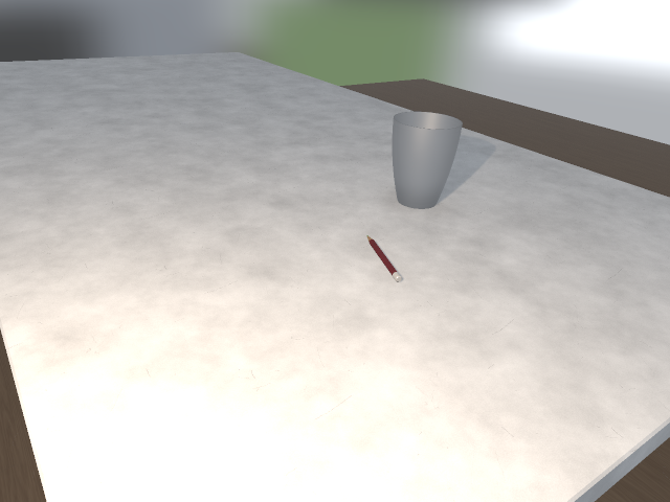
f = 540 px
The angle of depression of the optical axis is 28°.
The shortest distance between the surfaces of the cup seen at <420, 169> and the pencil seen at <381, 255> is 11 cm.
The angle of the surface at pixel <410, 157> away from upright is 6°.
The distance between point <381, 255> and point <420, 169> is 16 cm.
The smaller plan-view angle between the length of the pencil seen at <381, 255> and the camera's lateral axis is 74°.
